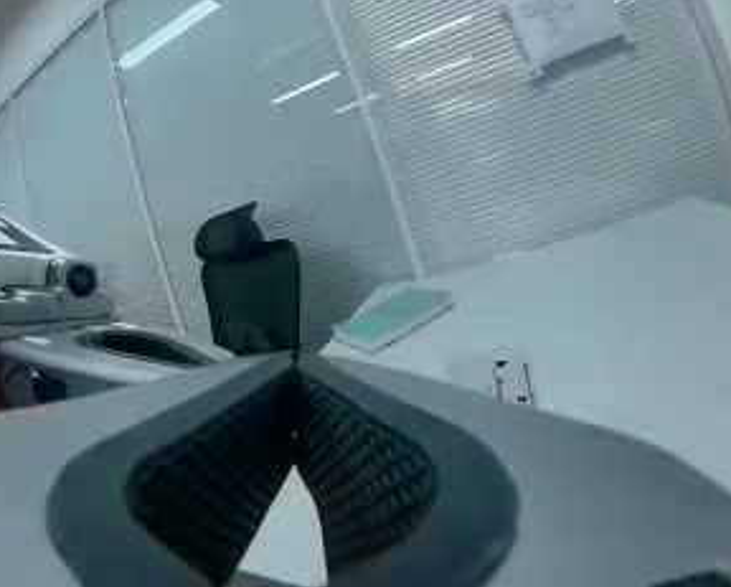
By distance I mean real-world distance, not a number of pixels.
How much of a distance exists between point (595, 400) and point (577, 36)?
102.0cm

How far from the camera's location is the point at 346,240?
4.448 feet

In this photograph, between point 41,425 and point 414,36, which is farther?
point 414,36

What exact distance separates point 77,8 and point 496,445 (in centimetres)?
259.1

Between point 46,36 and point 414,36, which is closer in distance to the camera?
point 414,36

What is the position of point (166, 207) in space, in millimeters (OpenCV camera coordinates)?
(-900, -355, 1557)

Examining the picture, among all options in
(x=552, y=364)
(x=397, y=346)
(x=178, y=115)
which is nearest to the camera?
(x=552, y=364)

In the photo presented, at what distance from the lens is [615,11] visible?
848 millimetres

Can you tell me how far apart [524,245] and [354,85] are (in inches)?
30.02

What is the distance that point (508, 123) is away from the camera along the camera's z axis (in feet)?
3.487

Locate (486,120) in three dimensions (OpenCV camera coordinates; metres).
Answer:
(0.386, -0.506, 1.079)

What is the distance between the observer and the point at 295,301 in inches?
46.57

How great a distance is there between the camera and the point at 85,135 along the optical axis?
5.266 ft

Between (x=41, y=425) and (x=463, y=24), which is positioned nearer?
(x=41, y=425)

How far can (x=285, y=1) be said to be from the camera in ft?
3.608

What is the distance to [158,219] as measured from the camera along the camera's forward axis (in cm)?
159.1

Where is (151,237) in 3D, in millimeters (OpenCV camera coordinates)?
(-1013, -222, 1638)

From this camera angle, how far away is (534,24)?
92.6 centimetres

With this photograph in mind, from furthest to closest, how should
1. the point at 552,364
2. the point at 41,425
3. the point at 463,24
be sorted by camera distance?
1. the point at 463,24
2. the point at 552,364
3. the point at 41,425

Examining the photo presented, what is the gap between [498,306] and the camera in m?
0.865

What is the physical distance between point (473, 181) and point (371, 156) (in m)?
0.344

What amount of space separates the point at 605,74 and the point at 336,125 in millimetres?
880

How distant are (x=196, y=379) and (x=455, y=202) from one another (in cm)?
118.1
